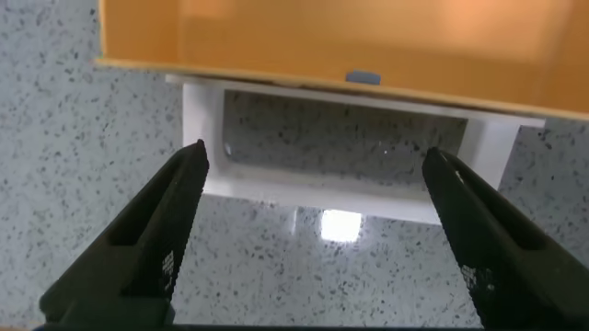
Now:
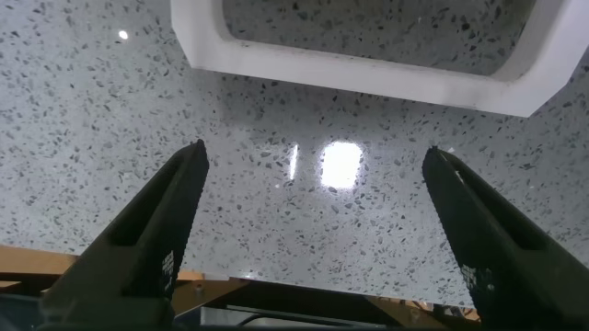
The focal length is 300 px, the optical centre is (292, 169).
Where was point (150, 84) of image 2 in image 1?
hidden
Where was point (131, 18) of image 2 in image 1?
[150, 142]
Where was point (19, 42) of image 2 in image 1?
[61, 160]
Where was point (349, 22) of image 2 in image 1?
[323, 145]
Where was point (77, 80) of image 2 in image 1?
[103, 188]
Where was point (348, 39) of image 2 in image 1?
[324, 158]
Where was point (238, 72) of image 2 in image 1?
[234, 195]
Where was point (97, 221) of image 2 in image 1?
hidden
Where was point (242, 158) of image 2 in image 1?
[238, 251]
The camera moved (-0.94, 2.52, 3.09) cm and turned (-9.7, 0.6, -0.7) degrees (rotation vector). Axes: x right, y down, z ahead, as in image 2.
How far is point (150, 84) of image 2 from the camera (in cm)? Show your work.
In image 1: hidden, so can't triangulate
Estimated depth ≈ 15.3 cm
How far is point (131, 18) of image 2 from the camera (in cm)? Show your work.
In image 1: (150, 142)
Lens distortion: small
With the camera's turn undone = (150, 142) rotated by (9.7, -0.6, 0.7) degrees = (142, 87)
Parallax in y = 87 − 18 = 69 px
Pixels from centre = 87 − 169 = -82 px
Depth = (focal length × move down − pixels from centre × move ahead) ÷ parallax = (300 × 2.52 − (-82) × 3.09) ÷ 69 = (756 − (-253.38)) ÷ 69 = 1009.38 ÷ 69 = 14.6 cm
